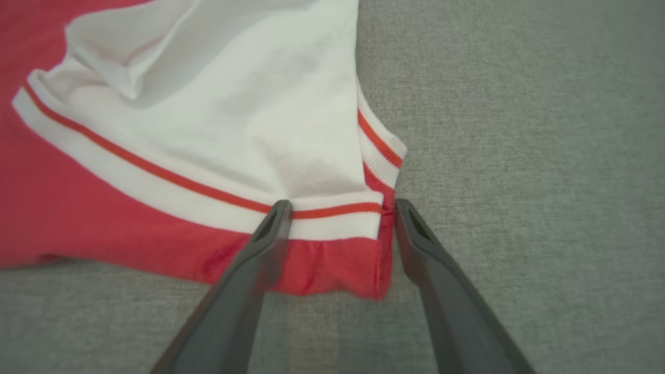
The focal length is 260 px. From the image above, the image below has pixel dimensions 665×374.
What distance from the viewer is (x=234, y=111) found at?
10.3 centimetres

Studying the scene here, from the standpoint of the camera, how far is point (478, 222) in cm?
9.8

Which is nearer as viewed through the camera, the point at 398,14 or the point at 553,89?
the point at 553,89

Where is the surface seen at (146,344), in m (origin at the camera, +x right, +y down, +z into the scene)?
(-0.063, 0.055, 0.085)

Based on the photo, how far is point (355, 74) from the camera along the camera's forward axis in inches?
4.46

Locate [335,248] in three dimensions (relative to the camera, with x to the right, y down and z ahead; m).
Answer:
(0.002, 0.022, 0.089)

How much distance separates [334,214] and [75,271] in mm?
100

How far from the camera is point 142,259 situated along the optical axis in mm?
91

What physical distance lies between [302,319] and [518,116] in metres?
0.129

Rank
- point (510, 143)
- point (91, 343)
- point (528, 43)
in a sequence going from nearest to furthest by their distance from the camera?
point (91, 343) < point (510, 143) < point (528, 43)

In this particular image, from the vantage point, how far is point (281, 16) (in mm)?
117

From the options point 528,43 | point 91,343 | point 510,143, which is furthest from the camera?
point 528,43

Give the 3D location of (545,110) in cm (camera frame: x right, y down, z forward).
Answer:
(10.3, -3.6, 11.8)

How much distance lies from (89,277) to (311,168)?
92mm

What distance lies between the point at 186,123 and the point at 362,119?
7.1cm

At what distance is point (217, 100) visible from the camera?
0.103 metres

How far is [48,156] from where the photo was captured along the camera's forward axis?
3.99 inches

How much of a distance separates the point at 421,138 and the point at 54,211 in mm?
151

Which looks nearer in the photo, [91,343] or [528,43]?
[91,343]

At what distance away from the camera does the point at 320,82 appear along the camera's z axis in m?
0.112

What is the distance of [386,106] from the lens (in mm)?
118

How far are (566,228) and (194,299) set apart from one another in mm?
144

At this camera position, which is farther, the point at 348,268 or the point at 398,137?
the point at 398,137
